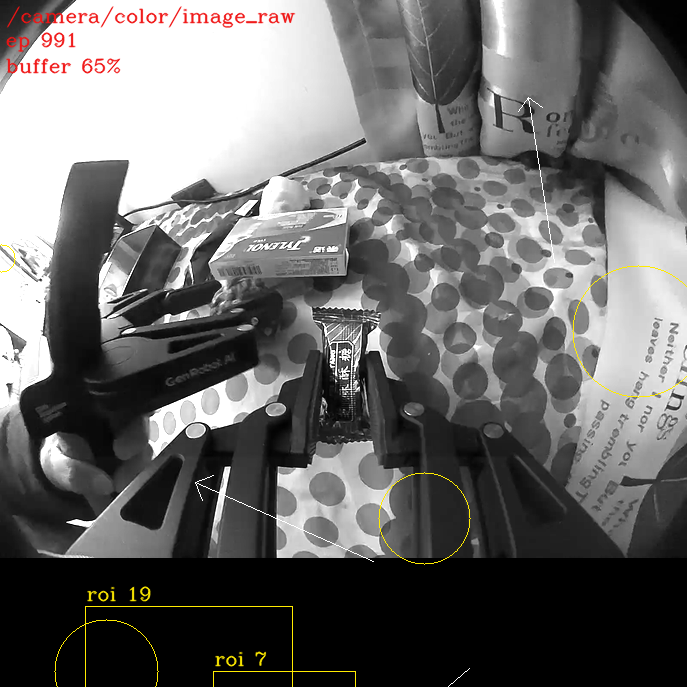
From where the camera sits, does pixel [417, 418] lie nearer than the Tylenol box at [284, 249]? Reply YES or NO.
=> YES
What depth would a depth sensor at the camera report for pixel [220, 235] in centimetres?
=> 25.6 cm
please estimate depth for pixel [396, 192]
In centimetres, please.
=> 23.2 cm
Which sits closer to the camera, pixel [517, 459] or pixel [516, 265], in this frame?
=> pixel [517, 459]
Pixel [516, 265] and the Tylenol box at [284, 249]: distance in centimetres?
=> 17.0 cm
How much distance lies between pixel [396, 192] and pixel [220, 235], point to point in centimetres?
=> 18.5 cm
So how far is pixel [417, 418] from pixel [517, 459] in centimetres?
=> 3.4 cm
